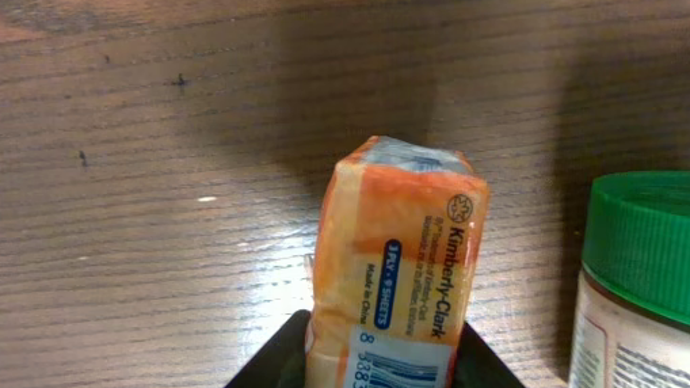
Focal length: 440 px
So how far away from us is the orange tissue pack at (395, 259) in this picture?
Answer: About 7 centimeters
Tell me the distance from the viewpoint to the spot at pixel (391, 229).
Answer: About 7 centimeters
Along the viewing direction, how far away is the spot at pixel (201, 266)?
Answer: About 14 centimeters
